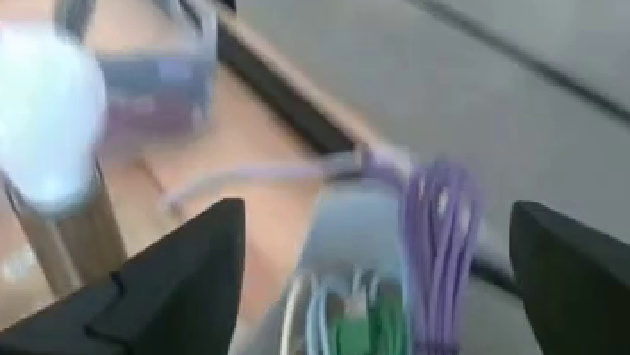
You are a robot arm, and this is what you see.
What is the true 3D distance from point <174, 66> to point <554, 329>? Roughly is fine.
The vector from point <174, 66> to point <554, 329> has a length of 316 mm.
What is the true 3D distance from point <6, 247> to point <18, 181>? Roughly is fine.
The vector from point <6, 247> to point <18, 181> has a length of 112 mm.
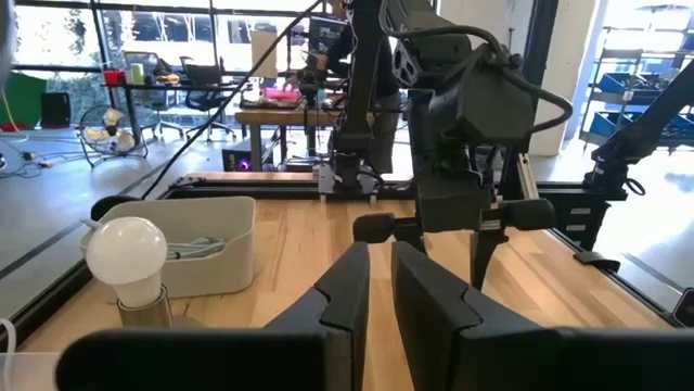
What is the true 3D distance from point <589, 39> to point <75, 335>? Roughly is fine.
The vector from point <589, 39> to point <75, 335> has a length of 4514 mm.
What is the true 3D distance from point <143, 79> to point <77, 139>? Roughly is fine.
The vector from point <143, 79> to point <77, 139> has a length of 975 mm.
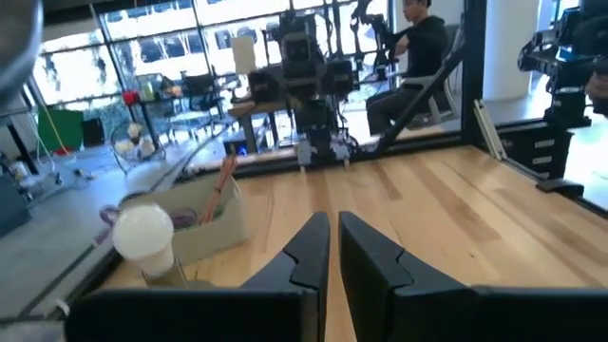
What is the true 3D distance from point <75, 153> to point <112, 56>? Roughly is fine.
The vector from point <75, 153> to point <112, 56> has a length of 1308 mm.
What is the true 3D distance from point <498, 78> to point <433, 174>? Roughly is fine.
The vector from point <498, 78> to point <433, 174> has a length of 3564 mm.
